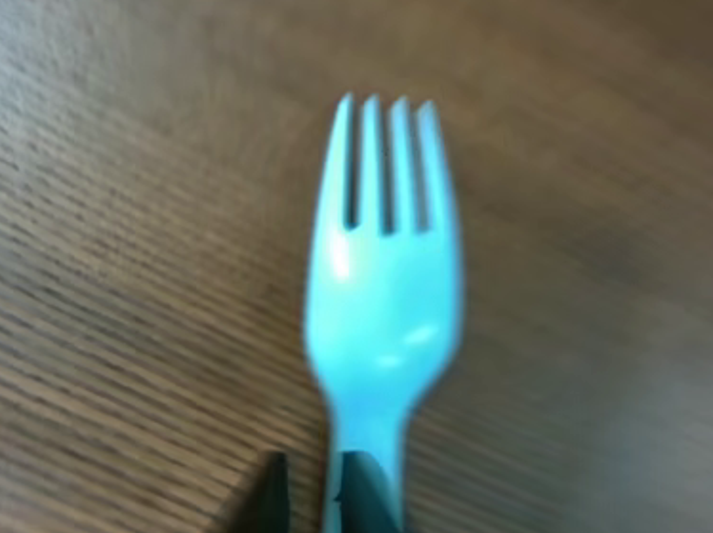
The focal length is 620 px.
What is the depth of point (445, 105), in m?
0.113
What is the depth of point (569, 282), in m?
0.120
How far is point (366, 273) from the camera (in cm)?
10.7
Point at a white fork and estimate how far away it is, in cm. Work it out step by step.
Pixel: (384, 292)
Opposite edges: (307, 349), (454, 349)
Size in pixels = 454 - 307 = 147 px
Actual size ≈ 2.7 cm
Depth = focal length × actual size / size in pixels = 620 × 2.7 / 147 = 11.4 cm
